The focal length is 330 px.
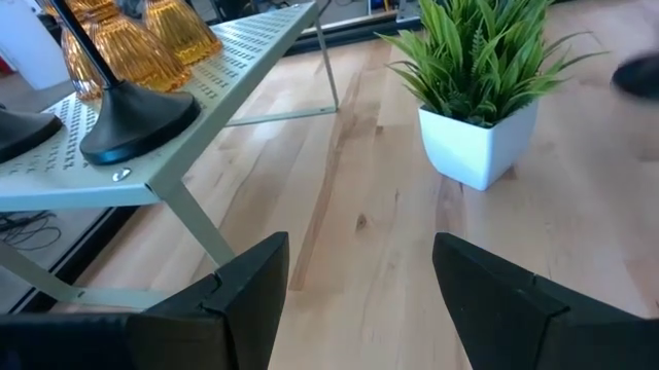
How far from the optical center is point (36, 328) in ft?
0.116

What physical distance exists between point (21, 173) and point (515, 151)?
1.124 ft

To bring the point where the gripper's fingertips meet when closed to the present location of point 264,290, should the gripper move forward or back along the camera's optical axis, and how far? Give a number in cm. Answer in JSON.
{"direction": "back", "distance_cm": 3.1}

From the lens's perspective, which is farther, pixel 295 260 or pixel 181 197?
pixel 295 260

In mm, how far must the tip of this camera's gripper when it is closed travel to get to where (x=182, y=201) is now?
106

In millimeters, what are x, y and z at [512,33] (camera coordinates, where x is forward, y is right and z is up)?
(204, 111, 96)

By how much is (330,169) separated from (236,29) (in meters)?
0.185

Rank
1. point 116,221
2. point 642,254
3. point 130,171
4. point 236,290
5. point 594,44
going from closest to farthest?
point 236,290 → point 130,171 → point 642,254 → point 116,221 → point 594,44

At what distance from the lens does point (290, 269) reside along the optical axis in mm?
269

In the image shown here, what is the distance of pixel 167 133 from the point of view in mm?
177

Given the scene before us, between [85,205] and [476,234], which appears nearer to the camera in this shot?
[85,205]

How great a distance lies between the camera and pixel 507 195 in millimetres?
269

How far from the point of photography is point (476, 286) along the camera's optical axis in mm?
81

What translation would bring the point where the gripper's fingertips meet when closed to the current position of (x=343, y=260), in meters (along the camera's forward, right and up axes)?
(0.154, -0.002, -0.038)

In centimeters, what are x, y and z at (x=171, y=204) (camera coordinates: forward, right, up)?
(16.2, -7.8, -0.8)

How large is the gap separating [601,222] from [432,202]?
11.6 centimetres

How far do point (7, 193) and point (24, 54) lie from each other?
6223 mm

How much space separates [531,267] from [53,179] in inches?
11.53

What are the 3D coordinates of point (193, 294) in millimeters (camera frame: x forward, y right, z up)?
(65, -27, -21)

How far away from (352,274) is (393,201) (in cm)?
8.1

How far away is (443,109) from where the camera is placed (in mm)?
248

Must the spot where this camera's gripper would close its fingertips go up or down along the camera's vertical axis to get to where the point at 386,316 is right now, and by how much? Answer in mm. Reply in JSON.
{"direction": "down", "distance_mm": 66}

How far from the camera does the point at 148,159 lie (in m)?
0.167

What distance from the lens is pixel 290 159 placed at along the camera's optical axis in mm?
391

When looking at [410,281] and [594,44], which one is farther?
[594,44]

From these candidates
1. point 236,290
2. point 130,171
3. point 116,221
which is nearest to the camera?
point 236,290

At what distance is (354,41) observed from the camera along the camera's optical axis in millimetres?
647
